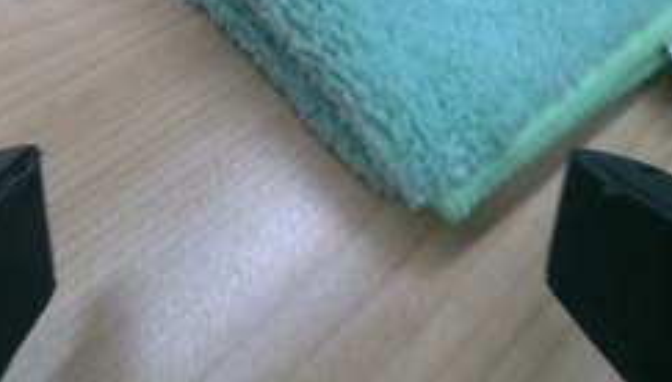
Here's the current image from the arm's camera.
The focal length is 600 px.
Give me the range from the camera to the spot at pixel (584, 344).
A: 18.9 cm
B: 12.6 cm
B
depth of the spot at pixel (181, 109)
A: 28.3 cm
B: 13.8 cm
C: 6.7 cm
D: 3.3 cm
B
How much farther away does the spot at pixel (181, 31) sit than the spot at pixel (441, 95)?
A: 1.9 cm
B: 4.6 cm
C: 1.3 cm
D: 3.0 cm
D
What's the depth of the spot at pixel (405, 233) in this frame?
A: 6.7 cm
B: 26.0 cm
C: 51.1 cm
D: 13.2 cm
D
